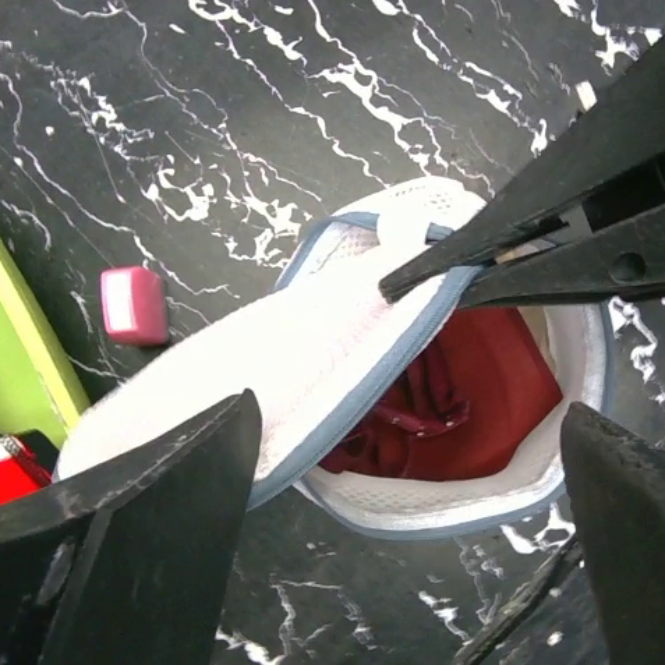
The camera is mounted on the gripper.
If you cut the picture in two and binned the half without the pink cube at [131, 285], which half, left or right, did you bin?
right

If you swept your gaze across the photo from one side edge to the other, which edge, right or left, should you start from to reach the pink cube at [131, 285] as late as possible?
right

